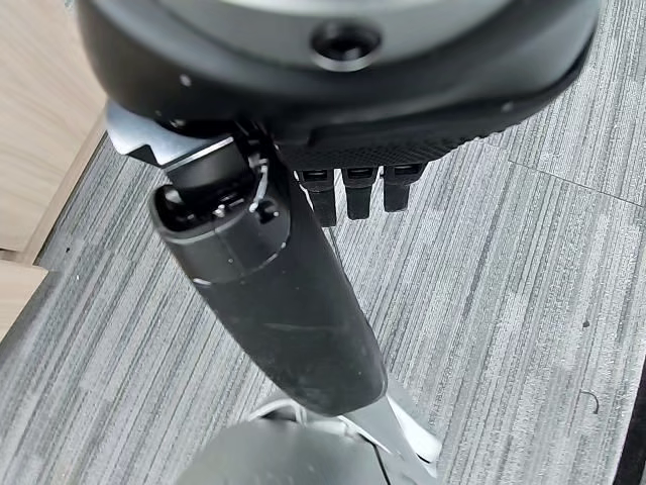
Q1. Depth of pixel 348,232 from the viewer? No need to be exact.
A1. Roughly 24 in

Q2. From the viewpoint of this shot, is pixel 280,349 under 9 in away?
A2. Yes

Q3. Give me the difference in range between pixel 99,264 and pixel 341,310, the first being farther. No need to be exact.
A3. Roughly 21 in

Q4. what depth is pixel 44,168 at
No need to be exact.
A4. Roughly 22 in

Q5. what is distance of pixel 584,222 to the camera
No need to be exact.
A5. Roughly 23 in

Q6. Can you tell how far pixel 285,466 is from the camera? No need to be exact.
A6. Roughly 6 in

